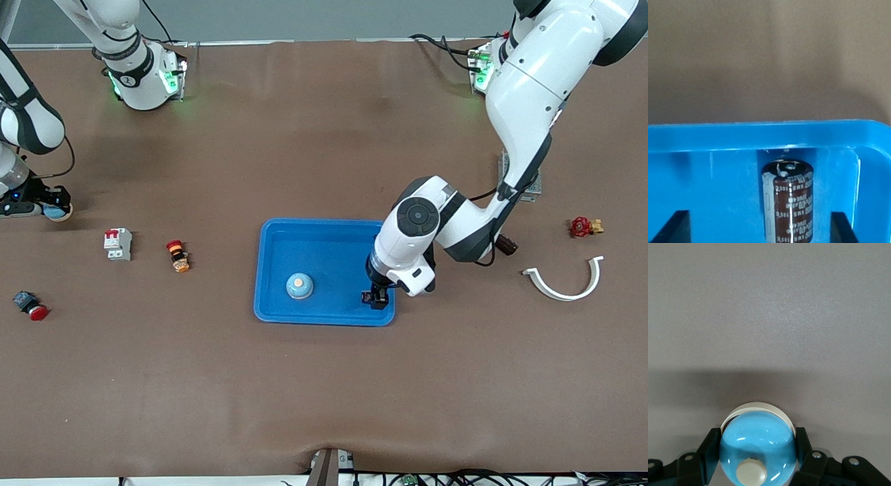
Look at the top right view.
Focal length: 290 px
Question: By how much, and which way, is the capacitor at 790,203 off to the side of the gripper (millimetres)? Tell me briefly.
Answer: 18 mm to the right, roughly.

Question: On the wrist camera, does the arm need to shift up or down to be pointed dead at the capacitor at 790,203? Tell me briefly.
Answer: The gripper should go up.

